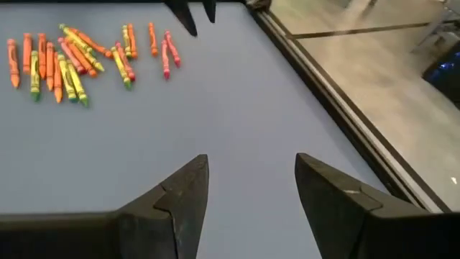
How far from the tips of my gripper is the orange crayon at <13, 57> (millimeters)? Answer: It measures 380 millimeters.
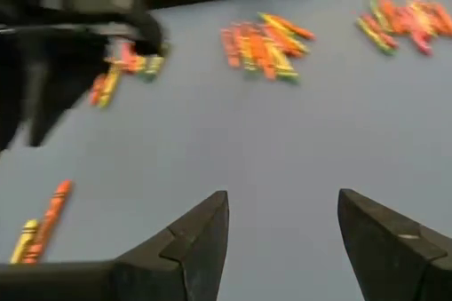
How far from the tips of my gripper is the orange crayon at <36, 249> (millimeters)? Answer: It measures 273 millimeters.
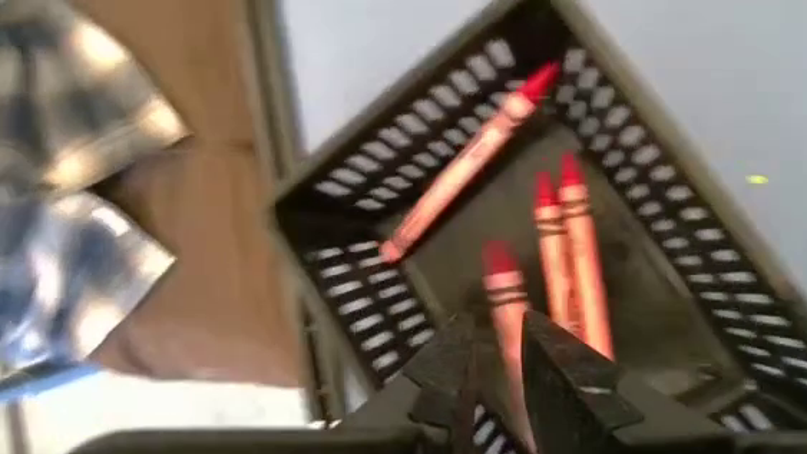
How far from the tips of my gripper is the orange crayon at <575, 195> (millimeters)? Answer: It measures 69 millimeters.
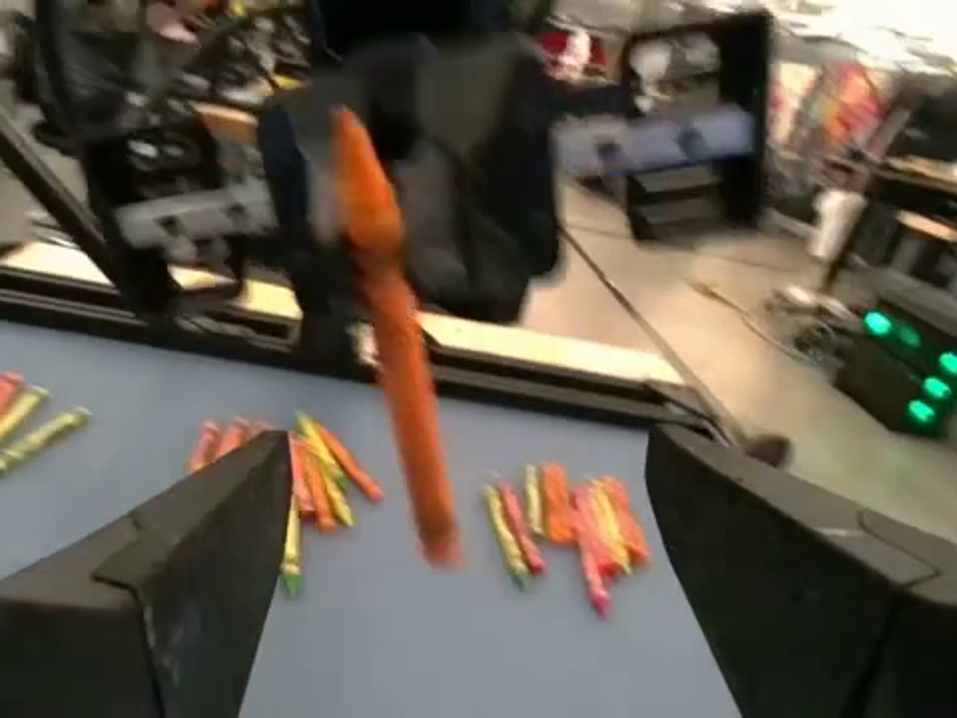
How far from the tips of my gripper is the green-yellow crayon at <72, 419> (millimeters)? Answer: It measures 413 millimeters.
